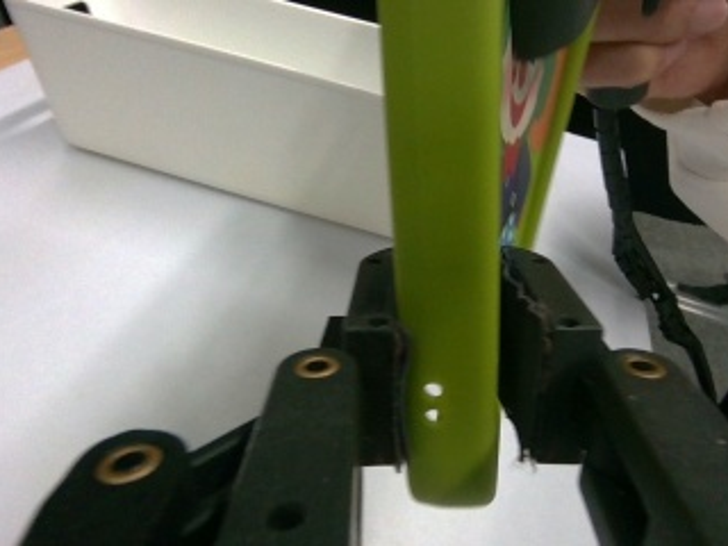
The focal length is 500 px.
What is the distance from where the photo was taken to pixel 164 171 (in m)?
0.328

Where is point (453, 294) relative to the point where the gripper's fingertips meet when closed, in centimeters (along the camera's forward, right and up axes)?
(-3.8, -0.5, 0.4)

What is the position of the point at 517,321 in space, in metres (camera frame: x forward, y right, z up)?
(0.086, 0.027, -0.009)

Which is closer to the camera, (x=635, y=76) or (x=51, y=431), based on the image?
(x=635, y=76)

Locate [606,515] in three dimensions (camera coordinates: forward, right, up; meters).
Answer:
(0.067, 0.034, -0.034)

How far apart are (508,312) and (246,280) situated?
20.8cm

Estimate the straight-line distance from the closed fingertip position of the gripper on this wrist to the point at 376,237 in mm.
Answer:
204

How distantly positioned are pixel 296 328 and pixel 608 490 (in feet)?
0.660

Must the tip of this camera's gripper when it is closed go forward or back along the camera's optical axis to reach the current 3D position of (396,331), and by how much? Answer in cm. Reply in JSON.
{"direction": "back", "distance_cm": 3.5}

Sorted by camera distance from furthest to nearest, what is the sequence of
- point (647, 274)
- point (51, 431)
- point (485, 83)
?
point (647, 274) → point (51, 431) → point (485, 83)

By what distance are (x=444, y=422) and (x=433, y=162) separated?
42mm

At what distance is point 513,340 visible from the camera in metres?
0.087

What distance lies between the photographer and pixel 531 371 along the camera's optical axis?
80mm

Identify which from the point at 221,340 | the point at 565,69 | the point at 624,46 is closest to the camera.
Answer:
the point at 565,69

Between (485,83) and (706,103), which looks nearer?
(485,83)

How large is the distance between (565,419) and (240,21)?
34.8cm

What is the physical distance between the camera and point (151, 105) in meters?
0.293

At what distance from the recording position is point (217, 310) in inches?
10.20

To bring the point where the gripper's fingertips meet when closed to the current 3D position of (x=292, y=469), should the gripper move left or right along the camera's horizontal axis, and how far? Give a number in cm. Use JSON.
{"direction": "left", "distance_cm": 2.7}

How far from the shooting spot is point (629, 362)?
7.1cm

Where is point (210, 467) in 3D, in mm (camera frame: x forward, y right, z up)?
(67, -20, -26)

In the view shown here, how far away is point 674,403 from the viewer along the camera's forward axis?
6.2cm

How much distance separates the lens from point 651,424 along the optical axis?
5.8cm

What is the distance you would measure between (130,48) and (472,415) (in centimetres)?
27.5

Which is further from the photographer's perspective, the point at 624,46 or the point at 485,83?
the point at 624,46

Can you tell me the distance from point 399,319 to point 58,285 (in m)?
0.241

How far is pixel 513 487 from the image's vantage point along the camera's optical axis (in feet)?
0.689
